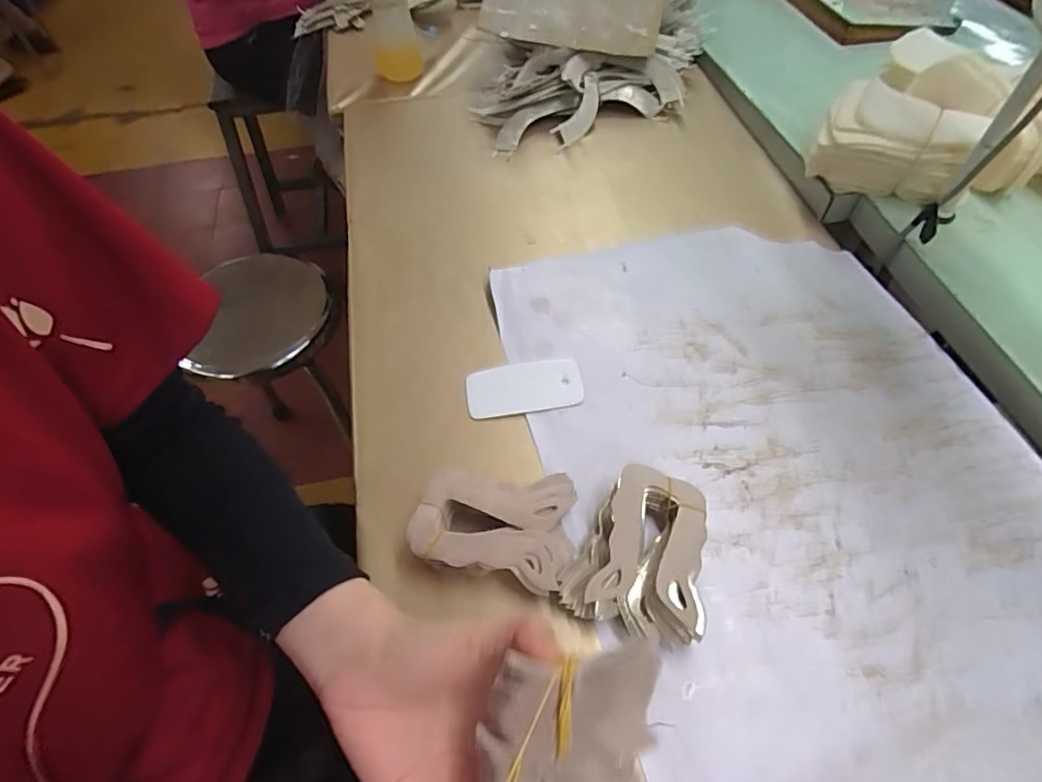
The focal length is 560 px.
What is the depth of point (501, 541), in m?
0.405
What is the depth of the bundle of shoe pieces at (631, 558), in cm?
40.9
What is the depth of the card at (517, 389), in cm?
51.3
